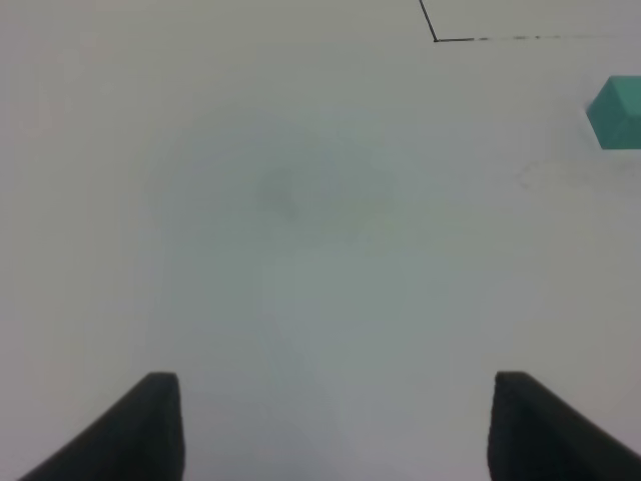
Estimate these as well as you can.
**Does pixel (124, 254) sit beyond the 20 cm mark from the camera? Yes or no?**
yes

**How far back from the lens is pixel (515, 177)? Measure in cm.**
Around 45.2 cm.

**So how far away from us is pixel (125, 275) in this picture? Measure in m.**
I'd say 0.385 m.

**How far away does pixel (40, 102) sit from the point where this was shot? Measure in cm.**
It's roughly 45.4 cm from the lens.

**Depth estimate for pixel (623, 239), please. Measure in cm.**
That's 42.9 cm.

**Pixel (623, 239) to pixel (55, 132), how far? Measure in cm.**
roughly 40.8 cm

